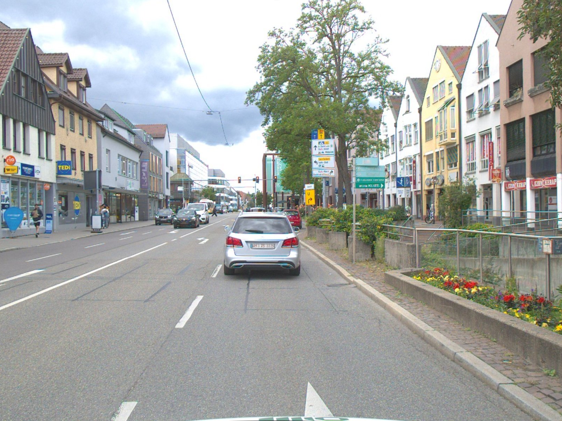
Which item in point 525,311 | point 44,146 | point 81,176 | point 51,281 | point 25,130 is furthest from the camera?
point 81,176

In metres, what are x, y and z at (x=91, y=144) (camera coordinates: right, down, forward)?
(-15.66, -5.24, 46.58)

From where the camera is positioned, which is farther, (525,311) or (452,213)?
(452,213)

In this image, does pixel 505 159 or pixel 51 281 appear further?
pixel 505 159

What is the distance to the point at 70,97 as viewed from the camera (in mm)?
42949

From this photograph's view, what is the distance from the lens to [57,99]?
38.0 meters

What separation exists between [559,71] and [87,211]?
46065 mm

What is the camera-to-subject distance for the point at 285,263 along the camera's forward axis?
1237cm

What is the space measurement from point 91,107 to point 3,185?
63.9 ft

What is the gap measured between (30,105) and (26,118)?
103 cm

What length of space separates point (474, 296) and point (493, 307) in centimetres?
120

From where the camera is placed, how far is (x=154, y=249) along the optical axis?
833 inches

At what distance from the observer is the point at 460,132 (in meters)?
49.9

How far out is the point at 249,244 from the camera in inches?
488

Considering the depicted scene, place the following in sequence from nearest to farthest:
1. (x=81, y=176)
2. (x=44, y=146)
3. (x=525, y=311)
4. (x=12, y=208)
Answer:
(x=525, y=311) < (x=12, y=208) < (x=44, y=146) < (x=81, y=176)

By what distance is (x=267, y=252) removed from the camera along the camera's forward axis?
12.4 meters

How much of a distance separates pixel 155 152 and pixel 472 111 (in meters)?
43.2

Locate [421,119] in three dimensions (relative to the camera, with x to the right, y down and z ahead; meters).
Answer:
(15.11, -9.37, 61.24)

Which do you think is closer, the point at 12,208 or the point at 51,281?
the point at 51,281

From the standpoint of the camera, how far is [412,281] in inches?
380

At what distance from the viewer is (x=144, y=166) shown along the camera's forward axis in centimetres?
6616

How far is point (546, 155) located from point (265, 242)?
24140mm

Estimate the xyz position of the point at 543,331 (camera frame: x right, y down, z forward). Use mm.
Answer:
(2513, 1104, 5463)
